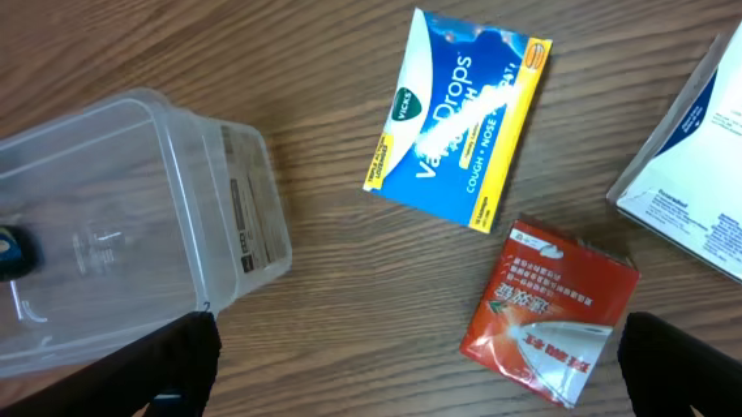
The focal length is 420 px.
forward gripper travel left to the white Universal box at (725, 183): 4.4 inches.
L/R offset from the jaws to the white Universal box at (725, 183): 5.9 inches to the right.
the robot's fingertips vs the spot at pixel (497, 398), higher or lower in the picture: Higher.
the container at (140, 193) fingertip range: 13.3 inches.
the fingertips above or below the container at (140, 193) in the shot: Below.
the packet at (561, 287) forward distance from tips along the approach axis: 4.5 inches.
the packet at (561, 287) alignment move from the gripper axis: 3.2 inches to the right / 3.1 inches down.
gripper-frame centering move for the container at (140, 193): 8.9 inches to the left / 3.2 inches down.
